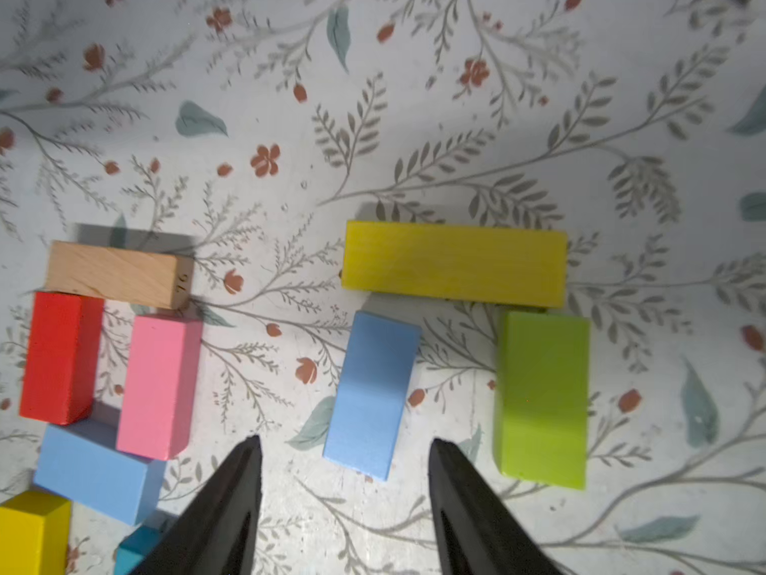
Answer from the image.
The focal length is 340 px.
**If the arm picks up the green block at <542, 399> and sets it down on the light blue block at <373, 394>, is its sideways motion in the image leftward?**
yes

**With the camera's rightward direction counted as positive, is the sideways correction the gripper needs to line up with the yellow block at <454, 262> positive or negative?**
positive

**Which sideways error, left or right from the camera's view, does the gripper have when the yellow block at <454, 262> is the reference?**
left

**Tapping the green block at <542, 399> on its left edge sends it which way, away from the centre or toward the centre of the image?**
away from the centre

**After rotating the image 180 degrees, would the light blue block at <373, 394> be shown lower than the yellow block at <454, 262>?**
no

